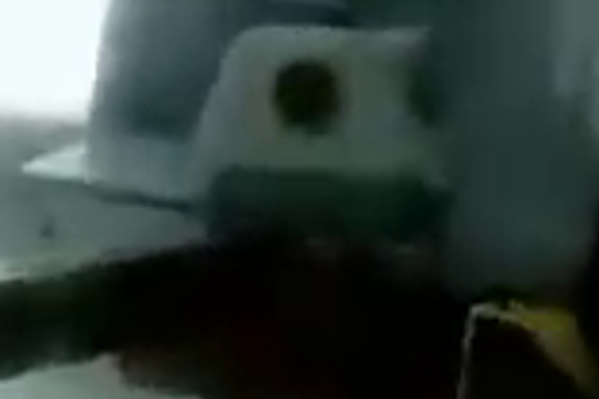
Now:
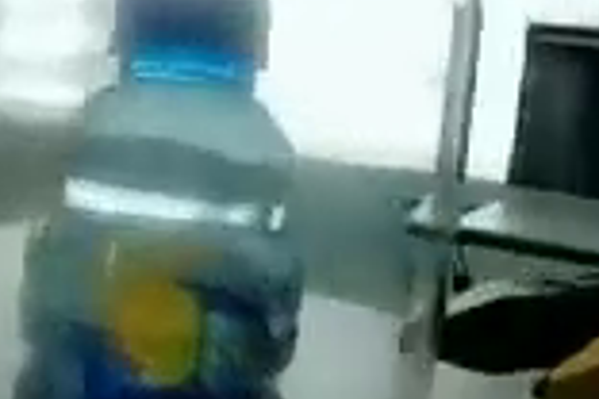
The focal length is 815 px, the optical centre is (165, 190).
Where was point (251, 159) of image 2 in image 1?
out of view
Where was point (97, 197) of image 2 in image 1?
out of view
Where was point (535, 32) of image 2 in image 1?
out of view
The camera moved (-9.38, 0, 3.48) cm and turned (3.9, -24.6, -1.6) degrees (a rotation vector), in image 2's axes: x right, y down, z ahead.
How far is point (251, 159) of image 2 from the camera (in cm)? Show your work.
Same point in image 1: out of view, so can't triangulate
Estimated depth ≈ 17.7 cm
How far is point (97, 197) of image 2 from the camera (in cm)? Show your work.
Same point in image 1: out of view, so can't triangulate
Estimated depth ≈ 17.7 cm
